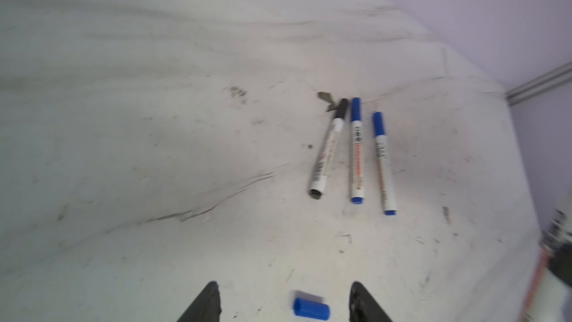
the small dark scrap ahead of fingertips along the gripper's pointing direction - 242 mm
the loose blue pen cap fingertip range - 130 mm
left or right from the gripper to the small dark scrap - right
